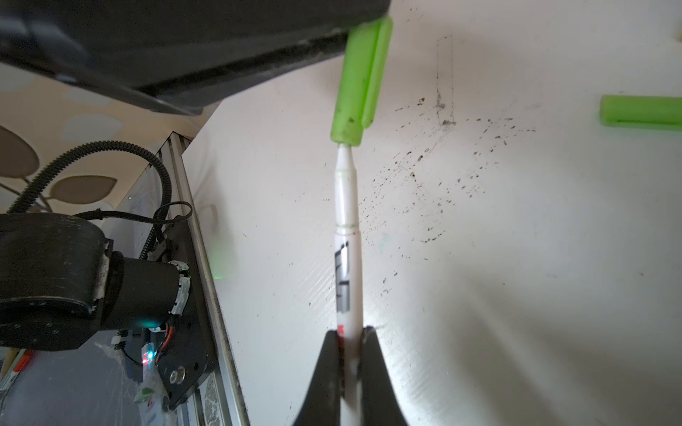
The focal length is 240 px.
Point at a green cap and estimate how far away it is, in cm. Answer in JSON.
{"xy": [368, 37], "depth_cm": 7.4}
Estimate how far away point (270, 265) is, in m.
0.228
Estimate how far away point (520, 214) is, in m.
0.141
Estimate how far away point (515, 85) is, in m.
0.165
